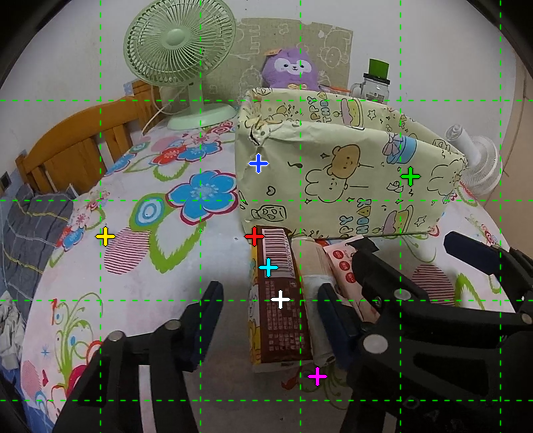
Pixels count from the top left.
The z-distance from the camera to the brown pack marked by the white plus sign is 3.3 inches.
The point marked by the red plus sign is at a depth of 4.3 inches.
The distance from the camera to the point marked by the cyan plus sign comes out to 3.7 inches.
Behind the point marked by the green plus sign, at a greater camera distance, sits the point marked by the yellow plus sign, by 2.2 inches.
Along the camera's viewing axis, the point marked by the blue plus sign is 4.2 inches out.
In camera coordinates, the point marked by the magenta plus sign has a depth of 3.9 inches.
